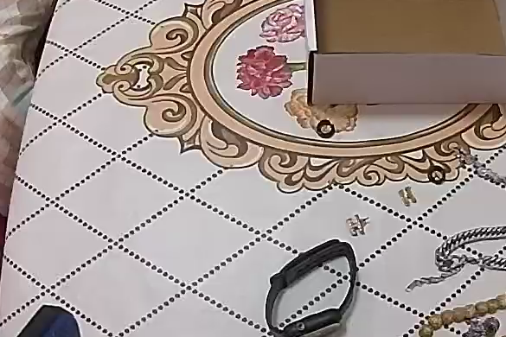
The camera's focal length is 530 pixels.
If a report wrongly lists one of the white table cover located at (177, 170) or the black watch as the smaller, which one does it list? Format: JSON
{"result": "the white table cover"}
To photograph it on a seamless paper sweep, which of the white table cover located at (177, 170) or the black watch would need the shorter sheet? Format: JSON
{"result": "the black watch"}
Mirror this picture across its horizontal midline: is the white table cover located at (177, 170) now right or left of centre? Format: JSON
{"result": "left"}
